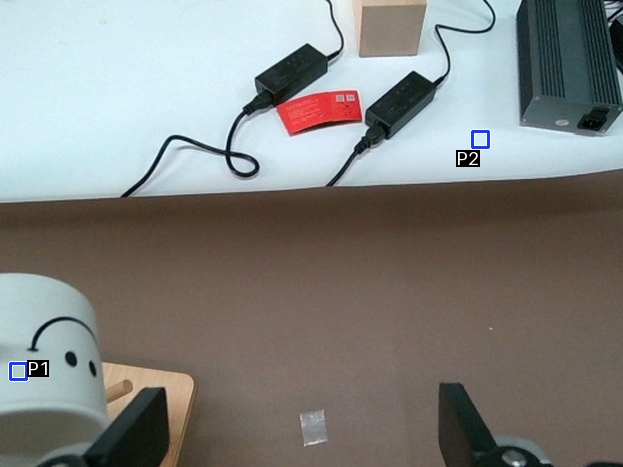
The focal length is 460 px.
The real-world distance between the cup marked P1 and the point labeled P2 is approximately 60.3 cm.
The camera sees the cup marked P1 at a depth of 20.9 cm.
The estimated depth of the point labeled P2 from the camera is 64.3 cm.
